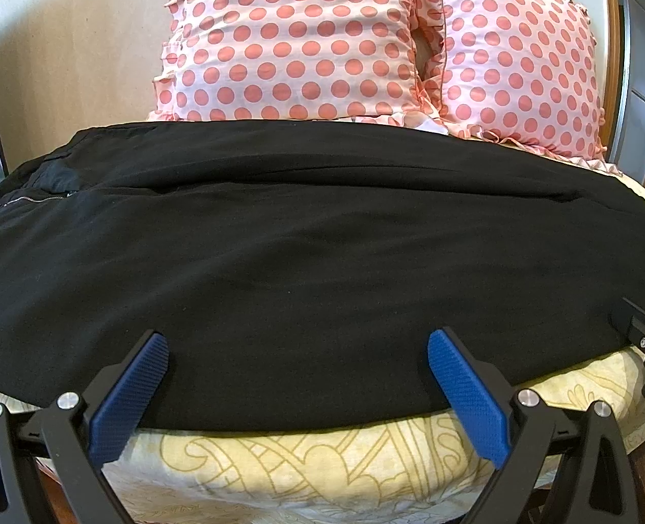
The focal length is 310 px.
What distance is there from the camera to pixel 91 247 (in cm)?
14.8

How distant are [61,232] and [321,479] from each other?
0.747 ft

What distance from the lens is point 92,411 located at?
0.058 m

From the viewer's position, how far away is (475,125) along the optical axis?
0.428 m

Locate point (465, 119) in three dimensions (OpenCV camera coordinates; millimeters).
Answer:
(245, -233, 447)

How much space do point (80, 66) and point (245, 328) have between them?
780mm

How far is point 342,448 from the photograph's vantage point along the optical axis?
0.087 m

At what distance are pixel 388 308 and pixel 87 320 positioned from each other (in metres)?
0.137

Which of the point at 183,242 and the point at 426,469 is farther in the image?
the point at 183,242

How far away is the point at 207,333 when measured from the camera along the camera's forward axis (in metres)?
0.118

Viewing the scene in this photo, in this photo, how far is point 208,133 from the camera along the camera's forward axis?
35.4 cm

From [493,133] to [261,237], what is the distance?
46.8 centimetres

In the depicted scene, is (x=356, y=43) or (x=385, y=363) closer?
(x=385, y=363)

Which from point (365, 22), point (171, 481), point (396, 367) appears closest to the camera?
point (171, 481)

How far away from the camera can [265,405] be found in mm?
95

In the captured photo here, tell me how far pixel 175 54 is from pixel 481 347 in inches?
24.82

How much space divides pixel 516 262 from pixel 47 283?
0.271 meters

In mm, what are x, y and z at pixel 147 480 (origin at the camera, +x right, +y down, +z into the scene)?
(-58, 77, 76)

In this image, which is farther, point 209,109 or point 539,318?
point 209,109

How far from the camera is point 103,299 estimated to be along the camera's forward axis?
0.123 metres

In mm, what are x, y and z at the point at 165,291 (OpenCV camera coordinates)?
(-71, 14, 130)

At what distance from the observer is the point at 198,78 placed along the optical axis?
1.331ft

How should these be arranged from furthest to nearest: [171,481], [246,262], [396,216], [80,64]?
1. [80,64]
2. [396,216]
3. [246,262]
4. [171,481]
